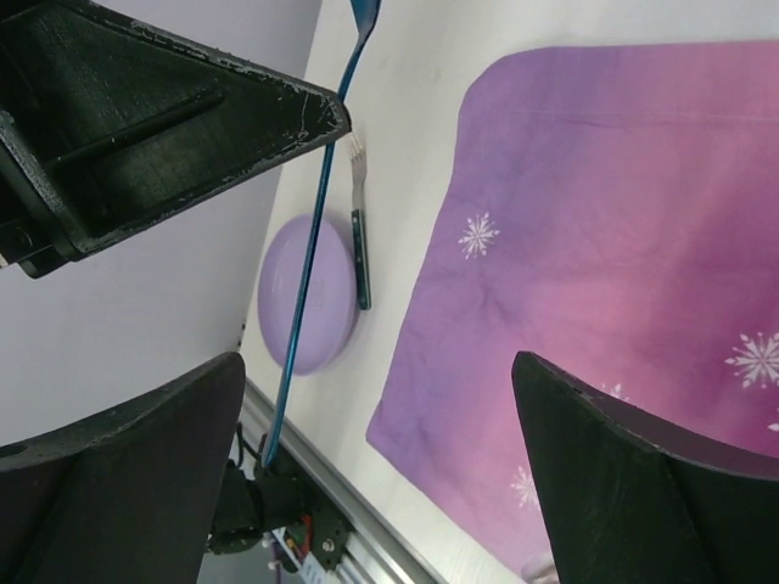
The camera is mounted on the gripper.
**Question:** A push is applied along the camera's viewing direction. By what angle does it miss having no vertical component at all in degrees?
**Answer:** approx. 44 deg

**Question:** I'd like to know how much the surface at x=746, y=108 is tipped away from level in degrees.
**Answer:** approx. 1 deg

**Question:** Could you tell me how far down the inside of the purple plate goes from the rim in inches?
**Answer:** approx. 0.4 inches

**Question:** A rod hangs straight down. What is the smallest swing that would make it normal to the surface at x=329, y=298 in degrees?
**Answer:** approx. 4 deg

